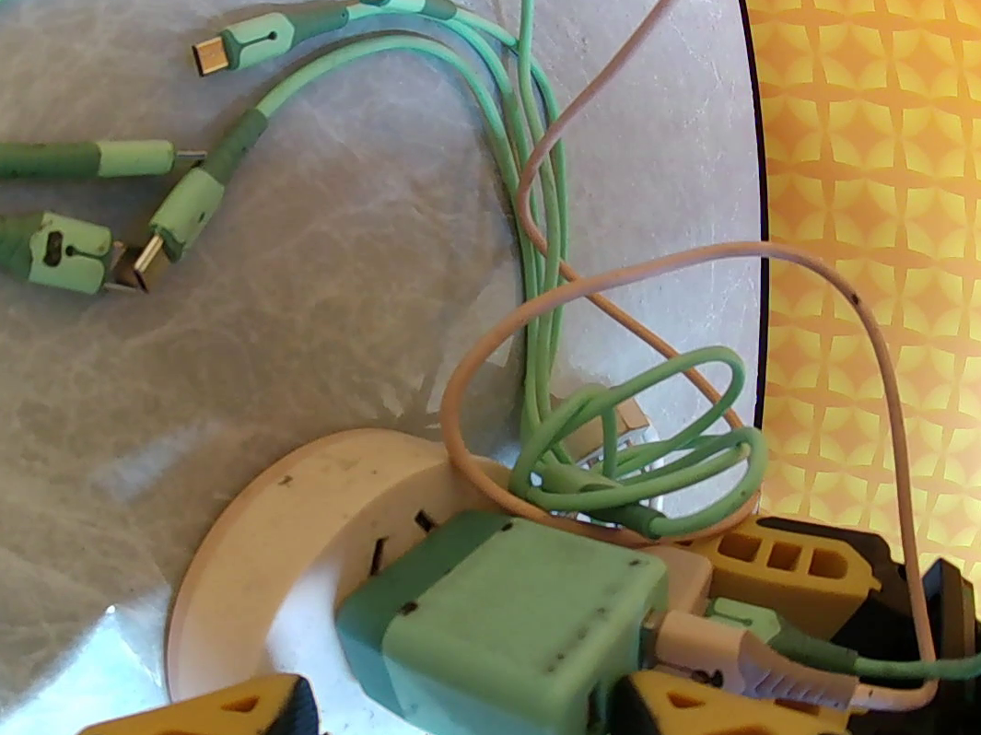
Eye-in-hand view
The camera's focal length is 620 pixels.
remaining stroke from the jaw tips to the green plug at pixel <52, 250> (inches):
0.7
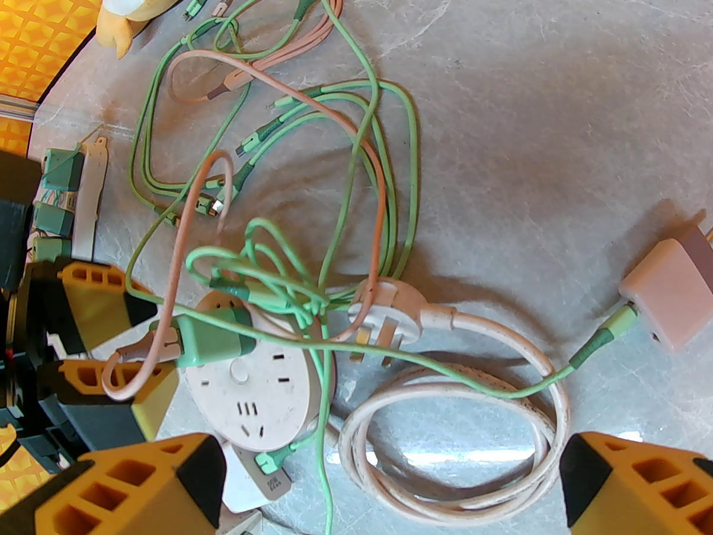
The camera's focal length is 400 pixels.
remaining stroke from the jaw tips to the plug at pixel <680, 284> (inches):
2.0
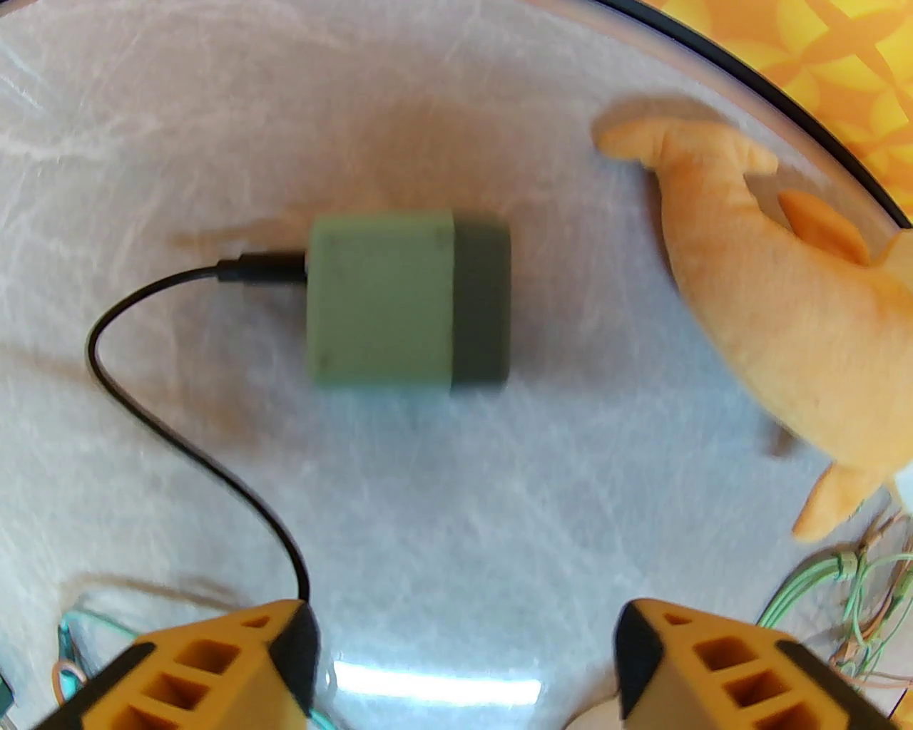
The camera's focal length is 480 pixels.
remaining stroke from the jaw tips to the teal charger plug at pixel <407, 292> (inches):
1.6
